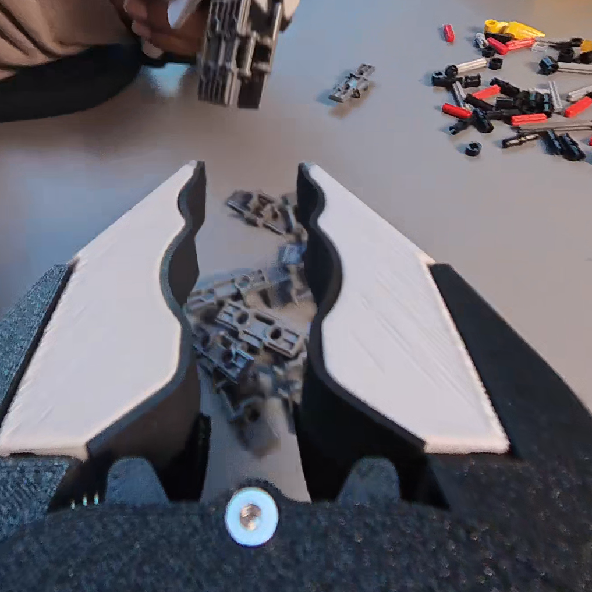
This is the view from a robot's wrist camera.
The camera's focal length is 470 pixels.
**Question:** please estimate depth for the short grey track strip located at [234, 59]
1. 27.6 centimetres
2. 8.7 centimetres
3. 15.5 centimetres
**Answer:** 3. 15.5 centimetres

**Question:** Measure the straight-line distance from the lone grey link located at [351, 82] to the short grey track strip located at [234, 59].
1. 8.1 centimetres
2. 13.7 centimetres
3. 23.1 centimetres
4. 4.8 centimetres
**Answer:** 2. 13.7 centimetres

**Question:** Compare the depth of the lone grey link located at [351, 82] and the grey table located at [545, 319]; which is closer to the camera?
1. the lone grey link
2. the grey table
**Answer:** 2. the grey table

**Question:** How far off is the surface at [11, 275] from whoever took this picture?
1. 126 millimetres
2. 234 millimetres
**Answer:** 2. 234 millimetres

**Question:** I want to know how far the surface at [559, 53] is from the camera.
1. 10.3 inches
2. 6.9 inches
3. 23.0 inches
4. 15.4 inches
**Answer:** 1. 10.3 inches

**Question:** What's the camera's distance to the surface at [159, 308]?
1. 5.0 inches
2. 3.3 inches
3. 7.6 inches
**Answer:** 2. 3.3 inches

